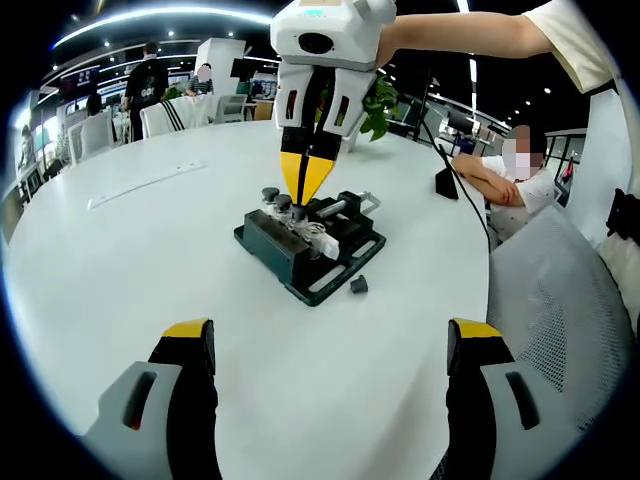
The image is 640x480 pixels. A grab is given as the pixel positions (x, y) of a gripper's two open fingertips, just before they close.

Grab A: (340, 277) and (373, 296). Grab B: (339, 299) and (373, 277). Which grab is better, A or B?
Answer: B

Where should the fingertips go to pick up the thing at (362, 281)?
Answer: [[351, 275], [366, 300]]

